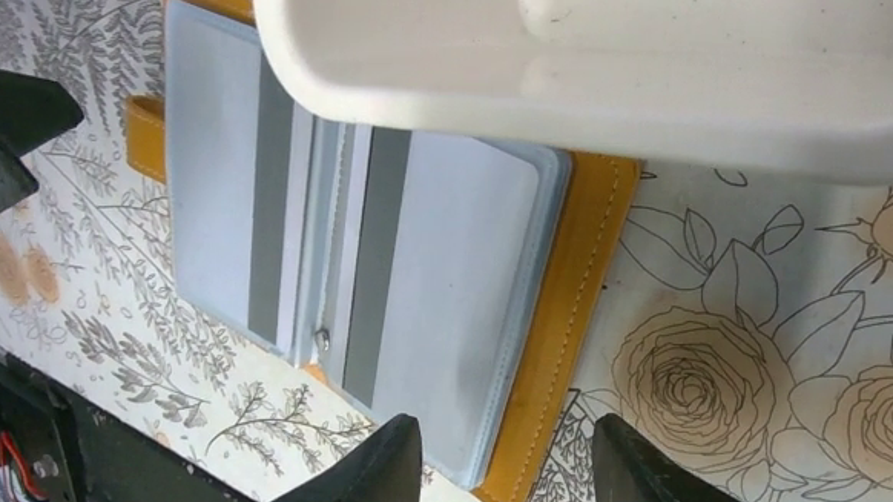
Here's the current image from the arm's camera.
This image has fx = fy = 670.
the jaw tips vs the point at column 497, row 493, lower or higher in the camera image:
Higher.
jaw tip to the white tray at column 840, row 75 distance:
3.7 in.
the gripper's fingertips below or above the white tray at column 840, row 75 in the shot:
Below.
